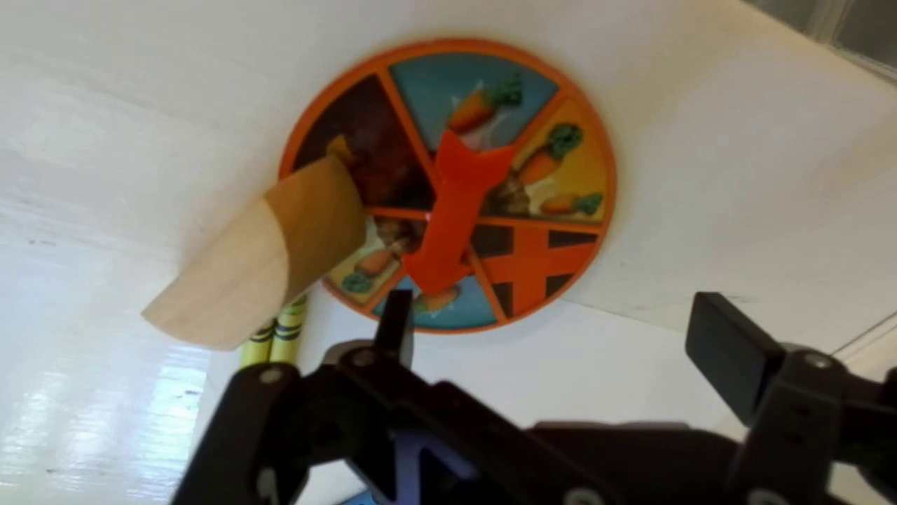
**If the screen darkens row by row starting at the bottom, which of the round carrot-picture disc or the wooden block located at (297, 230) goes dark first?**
the wooden block

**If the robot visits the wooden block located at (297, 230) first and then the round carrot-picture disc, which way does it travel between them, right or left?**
right

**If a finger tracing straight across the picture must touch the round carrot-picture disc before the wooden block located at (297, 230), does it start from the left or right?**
right

